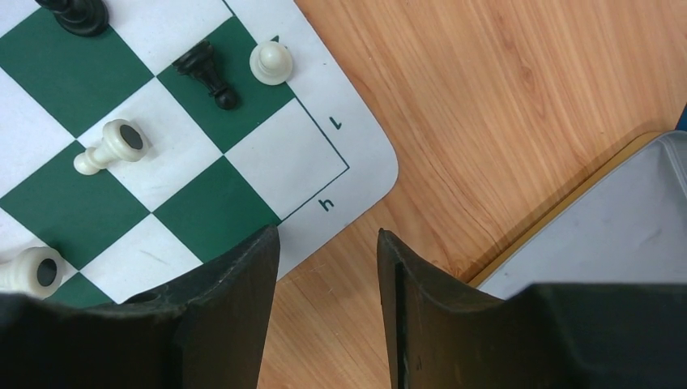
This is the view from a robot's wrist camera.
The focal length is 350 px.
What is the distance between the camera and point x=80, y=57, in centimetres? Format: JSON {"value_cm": 12.0}
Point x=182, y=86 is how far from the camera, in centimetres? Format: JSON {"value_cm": 13.0}
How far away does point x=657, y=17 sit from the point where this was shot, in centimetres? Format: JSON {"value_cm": 17.0}
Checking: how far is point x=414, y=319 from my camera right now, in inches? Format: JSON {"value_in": 2.9}
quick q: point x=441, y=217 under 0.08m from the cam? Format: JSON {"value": false}
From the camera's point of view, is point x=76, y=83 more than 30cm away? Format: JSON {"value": false}
